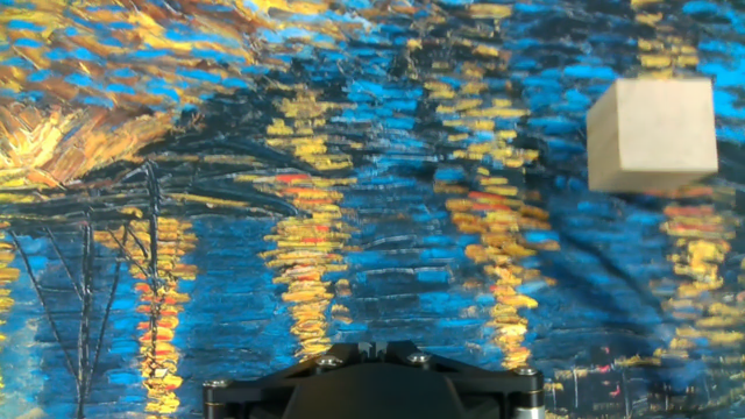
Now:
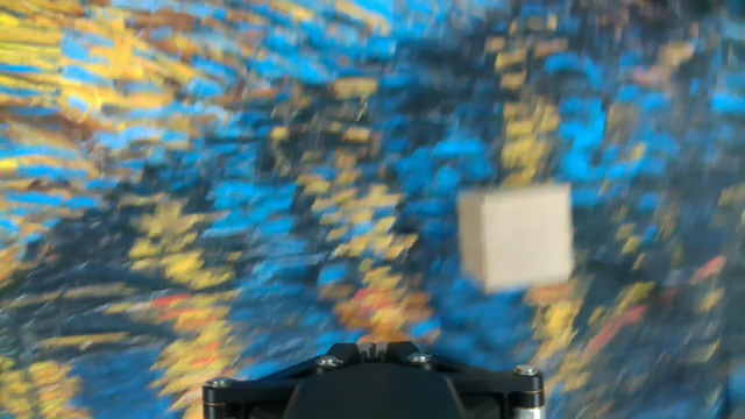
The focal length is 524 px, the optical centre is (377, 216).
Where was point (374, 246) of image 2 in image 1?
[493, 155]
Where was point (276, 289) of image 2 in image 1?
[390, 182]
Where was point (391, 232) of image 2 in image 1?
[510, 145]
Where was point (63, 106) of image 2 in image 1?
[239, 6]
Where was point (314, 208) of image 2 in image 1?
[438, 112]
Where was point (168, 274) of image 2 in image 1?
[296, 154]
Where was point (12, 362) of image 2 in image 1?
[141, 214]
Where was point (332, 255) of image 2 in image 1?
[450, 157]
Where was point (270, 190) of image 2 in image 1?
[398, 91]
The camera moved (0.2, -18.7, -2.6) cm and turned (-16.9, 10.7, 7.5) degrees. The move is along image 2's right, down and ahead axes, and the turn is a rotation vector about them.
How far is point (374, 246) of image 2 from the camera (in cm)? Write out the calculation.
Match in image 1: (493, 155)
Lens distortion: small
Corrected for the turn = (493, 155) rotated by (16.9, -10.7, -7.5) degrees = (378, -18)
Shift in y = -18 - 246 = -264 px
Pixels from centre = -18 - 216 = -234 px
Depth = (focal length * move down - pixels from centre * move ahead) / shift = (524 * (-18.7) - (-234) * (-2.6)) / (-264) = (-9798.8 - 608.4) / (-264) = -10407.2 / (-264) = 39.4 cm
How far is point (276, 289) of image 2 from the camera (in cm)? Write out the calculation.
Match in image 1: (390, 182)
Lens distortion: small
Corrected for the turn = (390, 182) rotated by (16.9, -10.7, -7.5) degrees = (273, 22)
Shift in y = 22 - 289 = -267 px
Pixels from centre = 22 - 216 = -194 px
Depth = (focal length * move down - pixels from centre * move ahead) / shift = (524 * (-18.7) - (-194) * (-2.6)) / (-267) = (-9798.8 - 504.4) / (-267) = -10303.2 / (-267) = 38.6 cm
